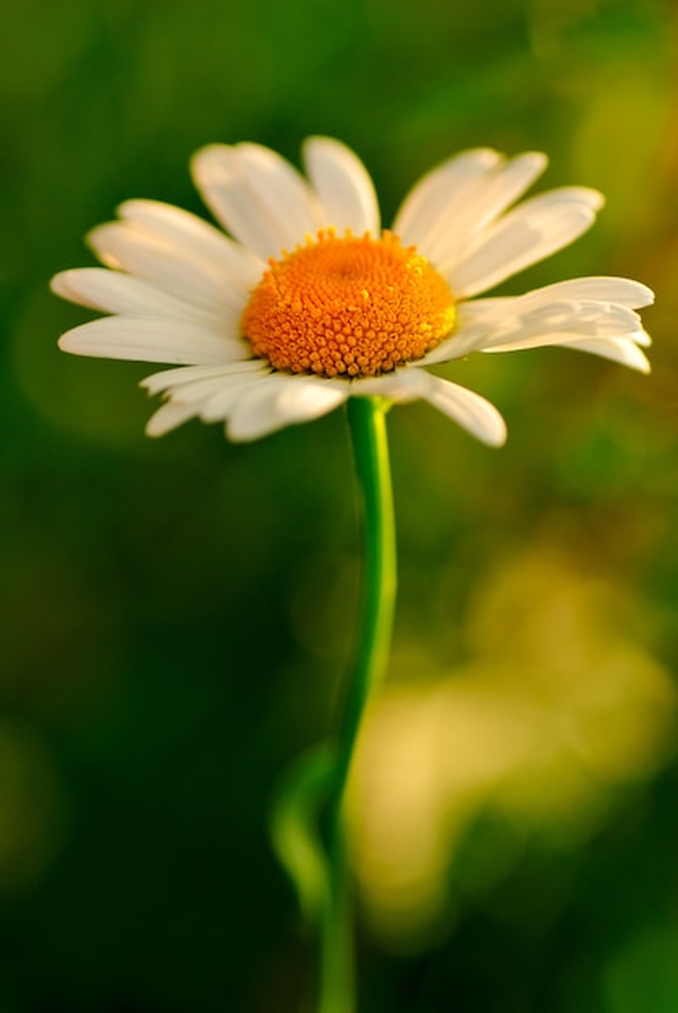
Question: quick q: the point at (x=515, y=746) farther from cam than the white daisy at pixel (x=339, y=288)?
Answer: yes

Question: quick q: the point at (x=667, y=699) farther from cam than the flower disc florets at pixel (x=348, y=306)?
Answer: yes

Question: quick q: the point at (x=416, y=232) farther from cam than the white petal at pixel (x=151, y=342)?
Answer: yes

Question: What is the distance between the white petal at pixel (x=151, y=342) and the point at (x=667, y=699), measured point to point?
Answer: roughly 7.6 cm

